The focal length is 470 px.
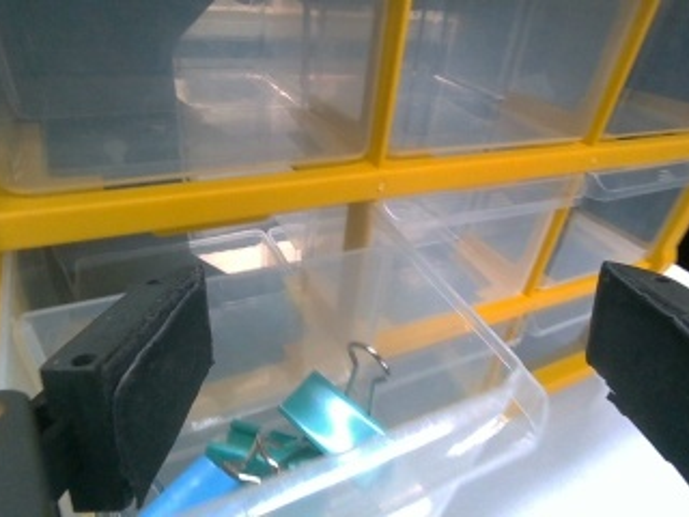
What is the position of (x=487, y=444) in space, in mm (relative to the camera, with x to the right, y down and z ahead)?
(38, 49, 122)

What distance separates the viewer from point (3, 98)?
116 mm

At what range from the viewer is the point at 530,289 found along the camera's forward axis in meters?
0.28

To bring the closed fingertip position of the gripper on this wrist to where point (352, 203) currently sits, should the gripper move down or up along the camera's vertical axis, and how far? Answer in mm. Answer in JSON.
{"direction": "up", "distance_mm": 28}

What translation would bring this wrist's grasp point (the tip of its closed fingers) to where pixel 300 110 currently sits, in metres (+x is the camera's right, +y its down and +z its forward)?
(-0.027, -0.054, 0.040)

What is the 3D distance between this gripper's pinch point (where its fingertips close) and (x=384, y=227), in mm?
68

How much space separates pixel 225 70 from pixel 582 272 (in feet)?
0.85

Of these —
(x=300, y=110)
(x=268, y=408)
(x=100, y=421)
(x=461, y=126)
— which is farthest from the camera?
(x=268, y=408)

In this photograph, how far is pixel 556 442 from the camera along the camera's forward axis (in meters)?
0.34

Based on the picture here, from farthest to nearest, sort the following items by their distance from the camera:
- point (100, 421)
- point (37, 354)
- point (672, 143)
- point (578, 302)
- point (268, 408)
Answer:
point (578, 302), point (672, 143), point (268, 408), point (37, 354), point (100, 421)

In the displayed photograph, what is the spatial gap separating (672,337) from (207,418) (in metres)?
0.18

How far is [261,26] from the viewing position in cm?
13.4

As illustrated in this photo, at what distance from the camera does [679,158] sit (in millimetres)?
261

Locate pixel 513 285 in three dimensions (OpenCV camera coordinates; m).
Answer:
(0.098, 0.016, 0.269)

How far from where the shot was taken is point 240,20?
13.1 cm

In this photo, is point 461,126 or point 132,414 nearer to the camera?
point 132,414

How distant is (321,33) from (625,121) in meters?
0.17

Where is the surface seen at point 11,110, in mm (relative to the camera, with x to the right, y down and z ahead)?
(-84, -37, 118)

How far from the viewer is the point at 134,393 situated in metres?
0.07

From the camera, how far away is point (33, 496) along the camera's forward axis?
48mm

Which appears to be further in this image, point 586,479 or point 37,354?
point 586,479

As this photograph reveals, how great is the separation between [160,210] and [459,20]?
0.386 ft

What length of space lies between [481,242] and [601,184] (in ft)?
0.22

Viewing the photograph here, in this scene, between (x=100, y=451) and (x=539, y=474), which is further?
(x=539, y=474)

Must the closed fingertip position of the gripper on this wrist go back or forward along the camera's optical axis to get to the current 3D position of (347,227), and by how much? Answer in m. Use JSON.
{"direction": "forward", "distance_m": 0.076}

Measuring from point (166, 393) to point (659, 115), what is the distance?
0.27 m

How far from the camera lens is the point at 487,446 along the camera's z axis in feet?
0.40
